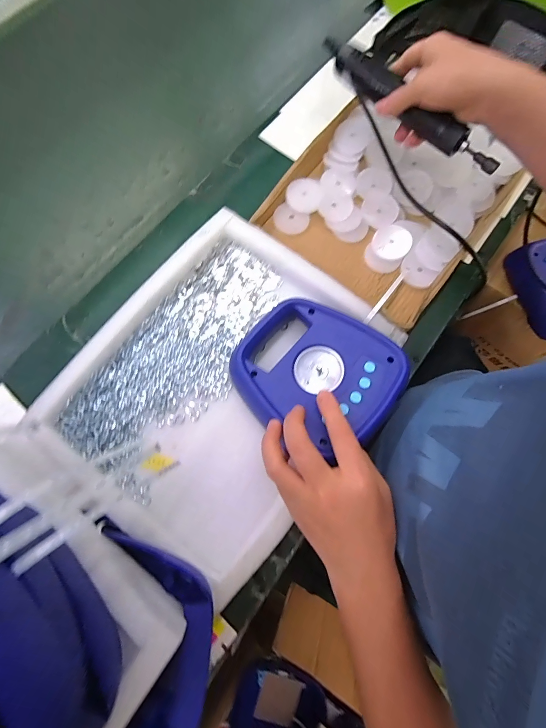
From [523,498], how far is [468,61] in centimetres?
41.4

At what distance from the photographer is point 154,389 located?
1.259ft

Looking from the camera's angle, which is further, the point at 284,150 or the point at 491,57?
the point at 284,150

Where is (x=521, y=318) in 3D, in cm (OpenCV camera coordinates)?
(43.9, -8.0, 57.7)

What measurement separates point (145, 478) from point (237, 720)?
609 millimetres

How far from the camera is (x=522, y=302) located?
0.566m

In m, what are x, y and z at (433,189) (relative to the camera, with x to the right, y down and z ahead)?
(0.227, -0.247, 0.462)

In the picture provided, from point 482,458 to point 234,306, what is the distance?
30.1 cm

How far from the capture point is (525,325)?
1.893ft

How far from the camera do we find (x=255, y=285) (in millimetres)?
422

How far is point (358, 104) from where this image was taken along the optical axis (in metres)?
0.477

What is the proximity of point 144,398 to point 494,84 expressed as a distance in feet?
1.624

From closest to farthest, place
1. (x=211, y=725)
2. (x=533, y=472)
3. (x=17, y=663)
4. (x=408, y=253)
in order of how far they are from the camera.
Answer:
1. (x=17, y=663)
2. (x=533, y=472)
3. (x=408, y=253)
4. (x=211, y=725)

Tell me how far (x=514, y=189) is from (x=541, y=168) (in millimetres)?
101

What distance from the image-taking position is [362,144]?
482 millimetres

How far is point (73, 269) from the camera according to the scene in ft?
1.513

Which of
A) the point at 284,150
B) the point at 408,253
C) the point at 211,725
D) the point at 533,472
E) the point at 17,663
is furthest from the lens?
the point at 211,725

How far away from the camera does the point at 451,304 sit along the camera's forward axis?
443mm

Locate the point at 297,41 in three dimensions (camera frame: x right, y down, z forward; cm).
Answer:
(4.9, -64.2, 65.1)

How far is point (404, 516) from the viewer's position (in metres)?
0.291

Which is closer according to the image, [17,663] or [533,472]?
[17,663]

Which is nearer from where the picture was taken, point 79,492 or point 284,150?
point 79,492

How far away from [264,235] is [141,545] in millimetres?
367
